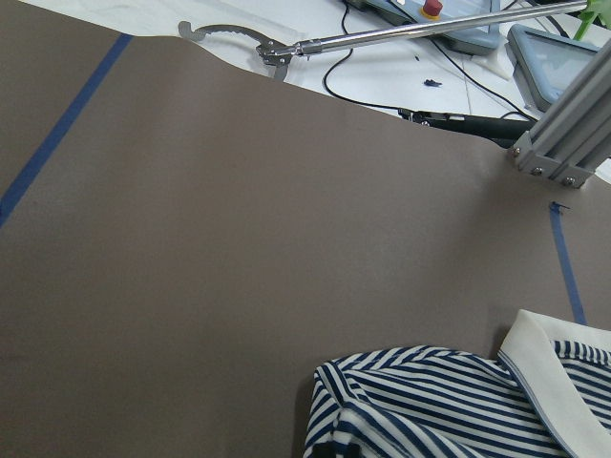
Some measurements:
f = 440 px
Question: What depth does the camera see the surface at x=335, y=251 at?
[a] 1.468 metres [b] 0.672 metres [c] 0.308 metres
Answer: [c]

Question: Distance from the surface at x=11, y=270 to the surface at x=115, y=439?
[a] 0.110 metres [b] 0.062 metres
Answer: [a]

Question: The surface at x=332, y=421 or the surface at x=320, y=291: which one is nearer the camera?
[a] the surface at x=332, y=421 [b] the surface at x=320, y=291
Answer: [a]

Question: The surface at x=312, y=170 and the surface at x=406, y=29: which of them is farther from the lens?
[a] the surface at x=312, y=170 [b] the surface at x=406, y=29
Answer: [b]

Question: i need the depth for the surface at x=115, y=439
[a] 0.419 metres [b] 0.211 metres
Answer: [b]

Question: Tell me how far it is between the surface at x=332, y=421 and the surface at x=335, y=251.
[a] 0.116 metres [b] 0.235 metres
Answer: [a]

